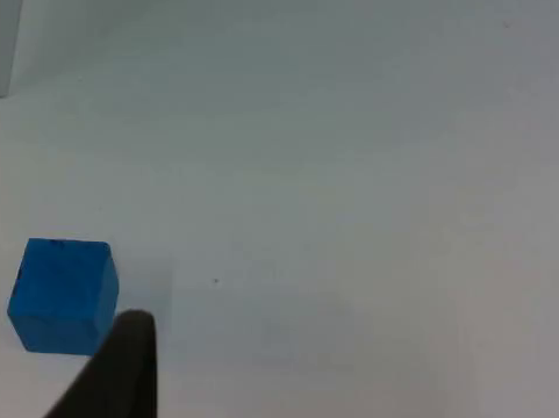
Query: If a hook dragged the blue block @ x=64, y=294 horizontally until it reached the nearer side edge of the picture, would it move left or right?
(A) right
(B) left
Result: B
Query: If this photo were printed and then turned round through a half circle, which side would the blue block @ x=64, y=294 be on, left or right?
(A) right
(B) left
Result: A
